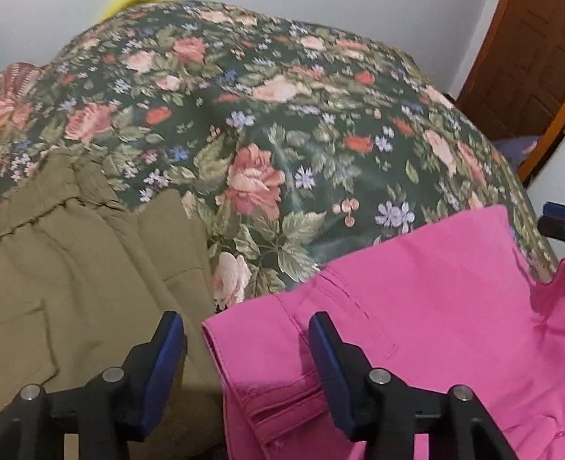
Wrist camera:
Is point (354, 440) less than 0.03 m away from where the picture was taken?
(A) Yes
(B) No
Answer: (B)
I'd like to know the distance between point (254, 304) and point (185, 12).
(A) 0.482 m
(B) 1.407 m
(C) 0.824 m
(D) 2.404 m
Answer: (A)
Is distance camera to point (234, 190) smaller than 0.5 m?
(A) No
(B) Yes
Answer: (B)
